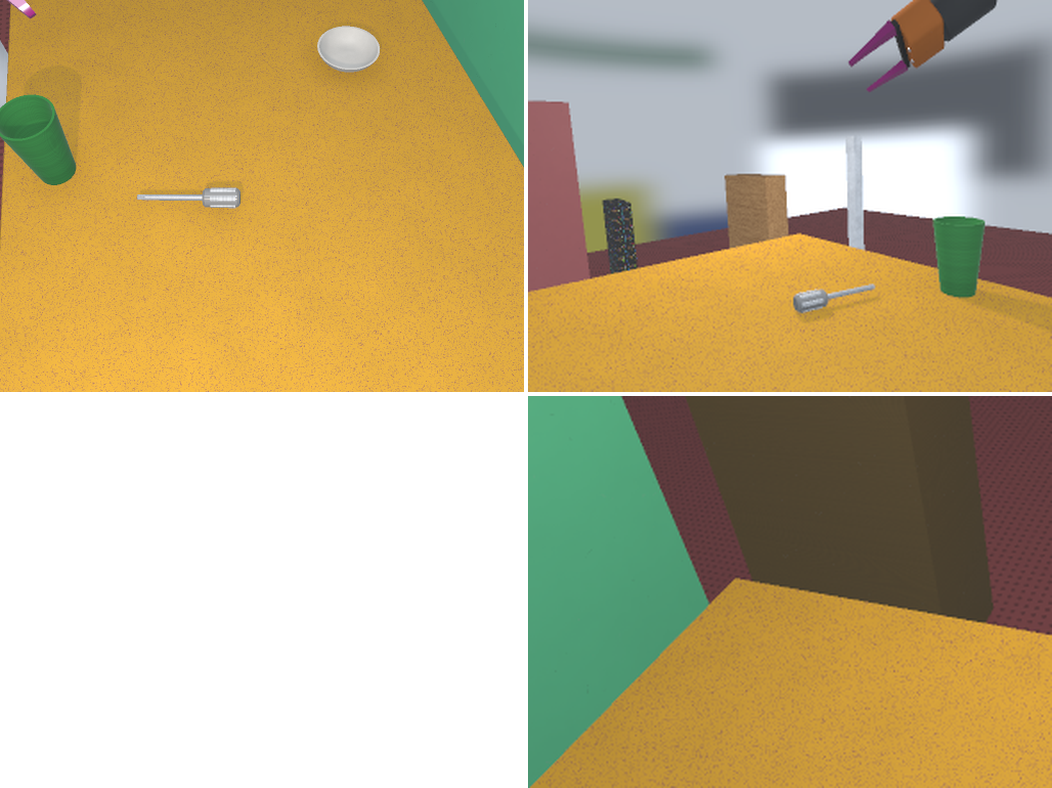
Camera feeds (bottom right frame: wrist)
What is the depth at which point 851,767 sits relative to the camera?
58.2cm

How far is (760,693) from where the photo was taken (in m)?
0.68

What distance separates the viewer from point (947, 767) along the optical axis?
55.4 cm

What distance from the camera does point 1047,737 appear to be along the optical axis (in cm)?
54.9

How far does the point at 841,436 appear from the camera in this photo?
4.922 ft

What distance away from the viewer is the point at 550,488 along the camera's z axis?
0.73 metres

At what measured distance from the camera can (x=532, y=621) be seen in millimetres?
733
